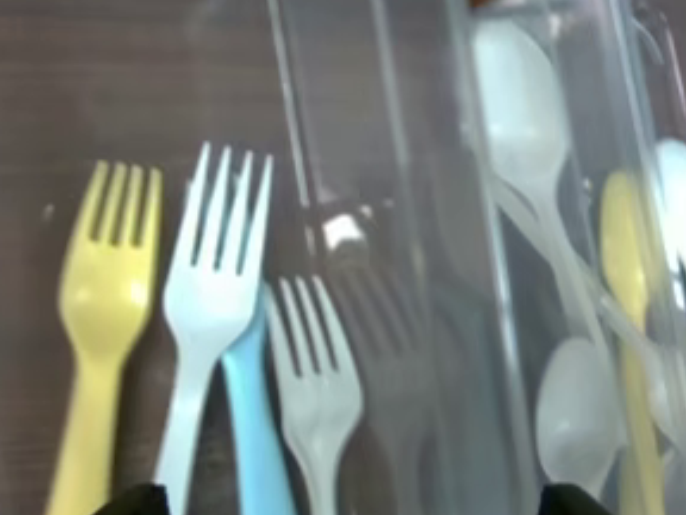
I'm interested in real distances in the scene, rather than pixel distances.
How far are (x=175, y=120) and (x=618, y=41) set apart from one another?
0.14 metres

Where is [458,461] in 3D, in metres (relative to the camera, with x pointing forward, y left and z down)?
(0.283, -0.042, 0.074)

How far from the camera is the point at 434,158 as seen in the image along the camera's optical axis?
0.922ft

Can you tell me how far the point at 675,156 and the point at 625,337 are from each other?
78 millimetres

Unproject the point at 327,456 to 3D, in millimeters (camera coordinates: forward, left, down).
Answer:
(262, 5, 67)

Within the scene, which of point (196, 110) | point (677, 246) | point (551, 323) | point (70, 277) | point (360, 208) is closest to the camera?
point (70, 277)

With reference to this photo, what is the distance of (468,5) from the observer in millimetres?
287

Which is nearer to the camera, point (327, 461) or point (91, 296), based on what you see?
point (91, 296)

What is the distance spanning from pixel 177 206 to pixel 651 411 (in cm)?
19.8

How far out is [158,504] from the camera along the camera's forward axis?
92 millimetres

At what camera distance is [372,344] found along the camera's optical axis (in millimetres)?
271

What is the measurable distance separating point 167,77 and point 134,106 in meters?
0.01

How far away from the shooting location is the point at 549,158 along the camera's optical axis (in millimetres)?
283

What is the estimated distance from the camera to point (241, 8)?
0.839 feet

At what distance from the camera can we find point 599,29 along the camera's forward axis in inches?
7.75

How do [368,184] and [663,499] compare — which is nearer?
[368,184]

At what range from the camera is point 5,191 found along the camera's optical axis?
8.99 inches

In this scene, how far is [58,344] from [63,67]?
83 mm

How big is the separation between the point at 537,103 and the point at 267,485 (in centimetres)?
16.2

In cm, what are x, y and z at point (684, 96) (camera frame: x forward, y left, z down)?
(32.9, -14.8, -7.0)

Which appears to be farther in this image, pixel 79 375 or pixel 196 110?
pixel 196 110

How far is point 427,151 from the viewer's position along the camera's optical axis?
0.920 ft

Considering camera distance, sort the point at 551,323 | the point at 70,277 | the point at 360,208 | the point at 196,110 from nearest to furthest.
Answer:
the point at 70,277 → the point at 196,110 → the point at 360,208 → the point at 551,323
